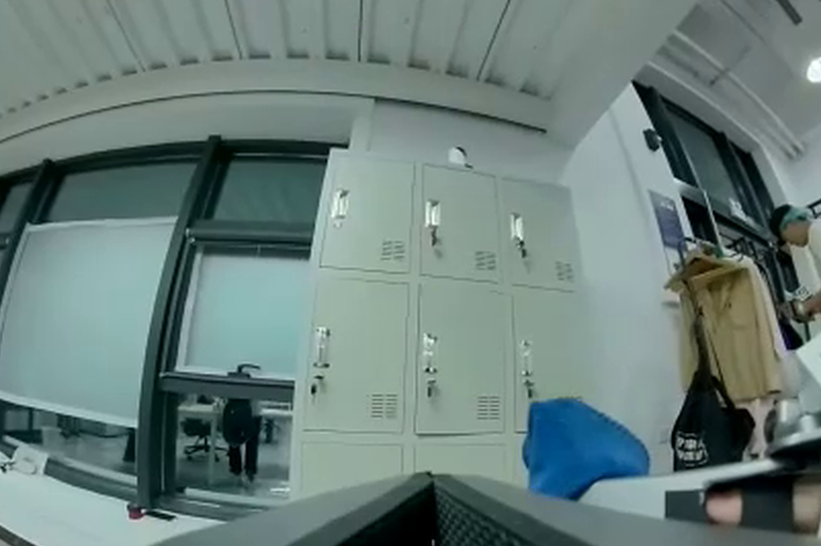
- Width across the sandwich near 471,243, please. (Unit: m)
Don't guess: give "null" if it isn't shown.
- null
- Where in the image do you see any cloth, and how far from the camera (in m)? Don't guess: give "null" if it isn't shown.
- 580,448, 0.135 meters
